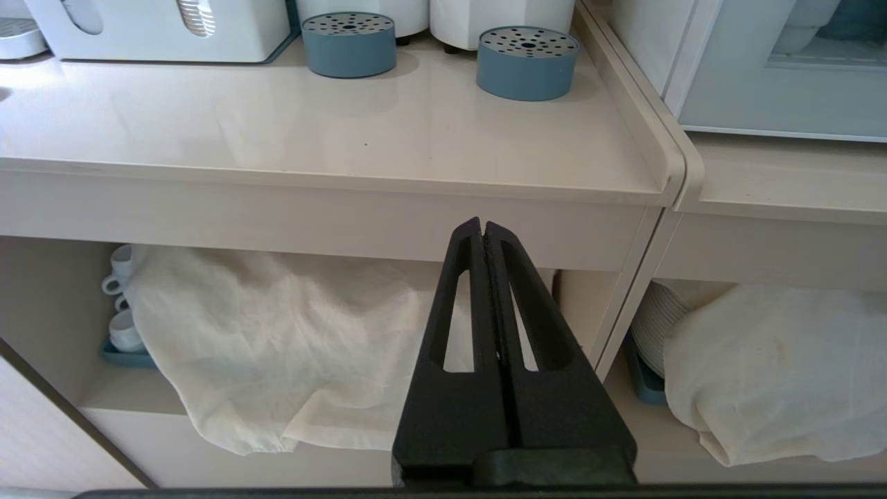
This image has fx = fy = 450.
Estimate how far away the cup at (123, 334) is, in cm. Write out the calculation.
True size ≈ 7.3 cm
Edges: (116, 314), (130, 352)
Apparent size = √((130 - 116)² + (352 - 314)²) = 40 px
Distance from the camera = focal length × true size / apparent size = 450 × 7.3 / 40 = 82.1 cm
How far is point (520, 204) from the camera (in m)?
0.409
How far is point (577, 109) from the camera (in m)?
0.508
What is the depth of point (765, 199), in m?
0.391
